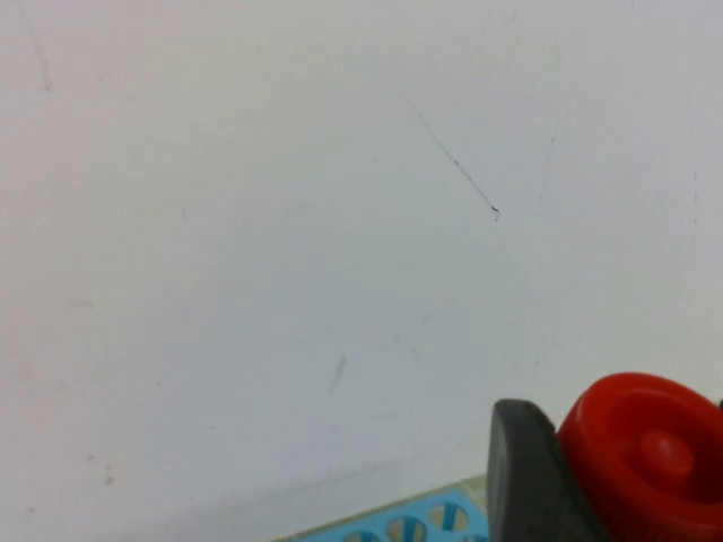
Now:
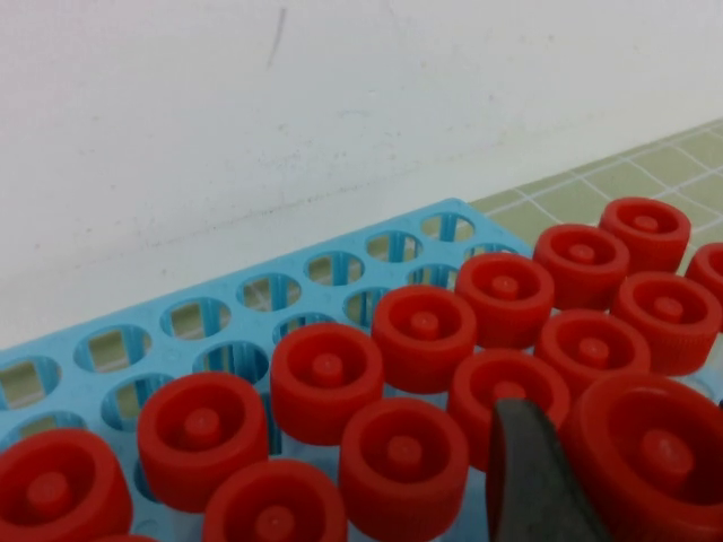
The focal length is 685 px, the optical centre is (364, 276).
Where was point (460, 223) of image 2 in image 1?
[458, 513]
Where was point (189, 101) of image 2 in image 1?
[274, 414]
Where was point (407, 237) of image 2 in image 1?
[417, 524]
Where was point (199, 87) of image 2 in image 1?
[282, 406]
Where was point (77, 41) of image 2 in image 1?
[212, 383]
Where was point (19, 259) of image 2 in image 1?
[143, 518]
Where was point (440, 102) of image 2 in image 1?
[451, 409]
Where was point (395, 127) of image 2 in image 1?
[417, 426]
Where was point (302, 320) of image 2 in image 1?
out of view
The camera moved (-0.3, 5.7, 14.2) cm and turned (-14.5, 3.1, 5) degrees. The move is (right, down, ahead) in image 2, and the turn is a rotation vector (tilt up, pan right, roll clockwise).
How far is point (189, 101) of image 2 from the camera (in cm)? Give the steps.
Same point in image 1: (274, 414)
Lens distortion: small
Corrected for the turn = (274, 414) rotated by (14.5, -3.1, -5) degrees = (243, 248)
Parallax in y = 248 - 101 = 147 px
Pixels from centre = 248 - 276 = -28 px
Depth = (focal length · move down - pixels from centre · move ahead) / parallax = (685 · 5.7 - (-28) · 14.2) / 147 = (3904.5 - (-397.6)) / 147 = 4302.1 / 147 = 29.3 cm
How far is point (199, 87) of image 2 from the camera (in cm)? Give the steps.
Same point in image 1: (282, 406)
Lens distortion: small
Corrected for the turn = (282, 406) rotated by (14.5, -3.1, -5) degrees = (250, 240)
Parallax in y = 240 - 87 = 153 px
Pixels from centre = 240 - 276 = -36 px
Depth = (focal length · move down - pixels from centre · move ahead) / parallax = (685 · 5.7 - (-36) · 14.2) / 153 = (3904.5 - (-511.2)) / 153 = 4415.7 / 153 = 28.9 cm
